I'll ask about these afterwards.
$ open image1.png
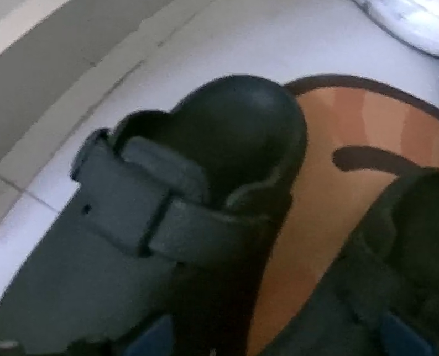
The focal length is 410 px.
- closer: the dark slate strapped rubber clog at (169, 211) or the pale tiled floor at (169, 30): dark slate strapped rubber clog
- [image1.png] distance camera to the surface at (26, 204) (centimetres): 25.3
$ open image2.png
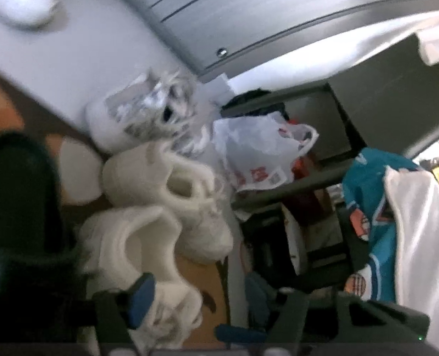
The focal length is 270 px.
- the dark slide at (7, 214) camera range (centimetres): 12.7
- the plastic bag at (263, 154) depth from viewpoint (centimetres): 64.0
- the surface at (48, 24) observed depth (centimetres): 28.5
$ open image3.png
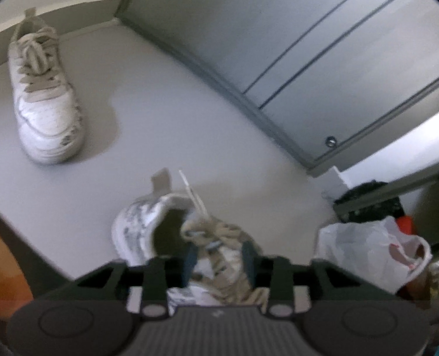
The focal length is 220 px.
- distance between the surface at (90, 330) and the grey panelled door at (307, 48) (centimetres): 53.3
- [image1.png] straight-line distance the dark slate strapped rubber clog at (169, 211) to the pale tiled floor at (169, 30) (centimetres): 26.6
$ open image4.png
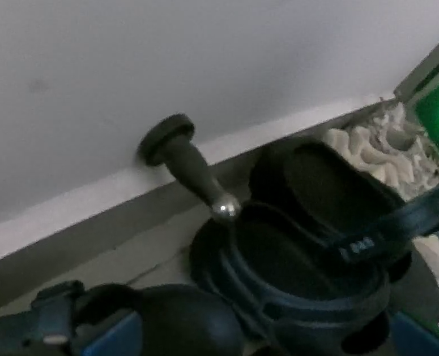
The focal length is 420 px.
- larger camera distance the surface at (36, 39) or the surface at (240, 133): surface at (240, 133)
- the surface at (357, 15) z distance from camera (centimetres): 33.9
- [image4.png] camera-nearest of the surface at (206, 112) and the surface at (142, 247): surface at (206, 112)
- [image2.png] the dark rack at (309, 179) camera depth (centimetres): 58.4
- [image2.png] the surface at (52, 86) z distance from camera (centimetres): 26.6
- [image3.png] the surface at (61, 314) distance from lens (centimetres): 4.3
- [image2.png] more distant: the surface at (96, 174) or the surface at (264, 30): surface at (264, 30)
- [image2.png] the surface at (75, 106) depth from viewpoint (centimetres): 29.4
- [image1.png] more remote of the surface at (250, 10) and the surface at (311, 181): surface at (250, 10)
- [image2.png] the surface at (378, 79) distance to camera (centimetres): 60.9
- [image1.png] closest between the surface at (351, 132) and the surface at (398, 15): surface at (351, 132)
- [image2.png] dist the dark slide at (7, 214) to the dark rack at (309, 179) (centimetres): 57.5
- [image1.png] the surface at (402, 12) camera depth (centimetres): 40.8
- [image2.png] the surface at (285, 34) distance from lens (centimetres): 67.2
